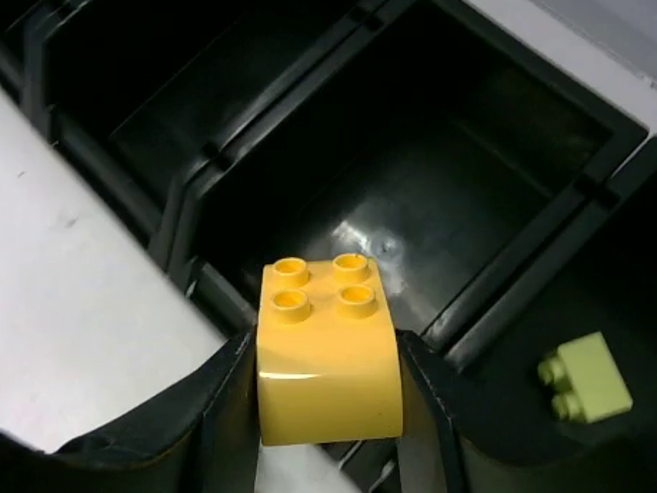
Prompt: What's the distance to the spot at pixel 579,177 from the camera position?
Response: about 21.1 cm

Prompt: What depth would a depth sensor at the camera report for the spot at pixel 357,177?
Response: about 30.7 cm

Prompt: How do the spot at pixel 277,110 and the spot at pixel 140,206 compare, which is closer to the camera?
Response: the spot at pixel 277,110

